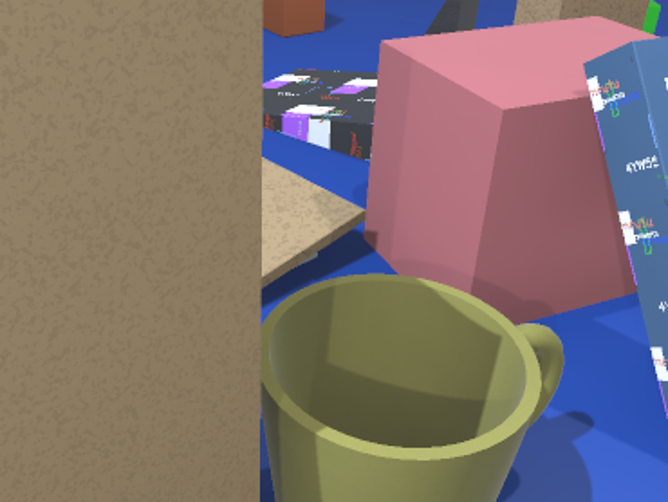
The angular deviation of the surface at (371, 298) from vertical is 5°.
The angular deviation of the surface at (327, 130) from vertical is 1°.
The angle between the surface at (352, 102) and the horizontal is 10°.
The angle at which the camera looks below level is 32°.
